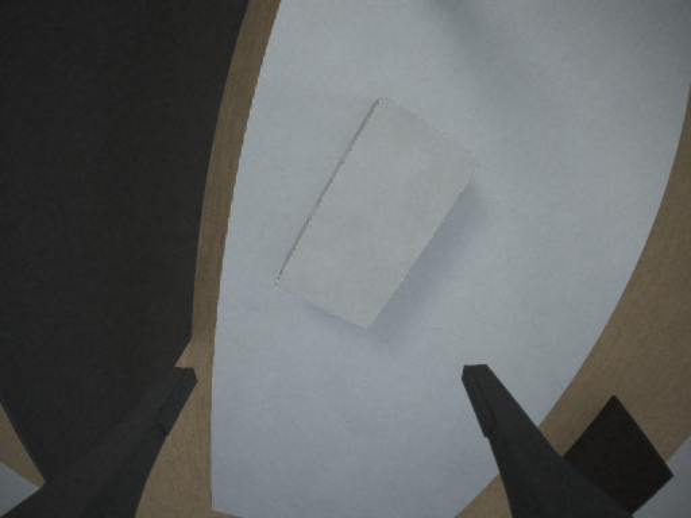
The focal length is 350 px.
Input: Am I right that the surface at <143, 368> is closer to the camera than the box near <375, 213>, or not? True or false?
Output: False.
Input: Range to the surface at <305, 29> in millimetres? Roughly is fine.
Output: 367 mm.
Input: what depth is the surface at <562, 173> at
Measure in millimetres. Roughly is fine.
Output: 435 mm.
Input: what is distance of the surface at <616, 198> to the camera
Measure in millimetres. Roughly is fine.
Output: 448 mm.
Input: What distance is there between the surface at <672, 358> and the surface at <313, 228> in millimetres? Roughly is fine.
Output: 2828 mm.
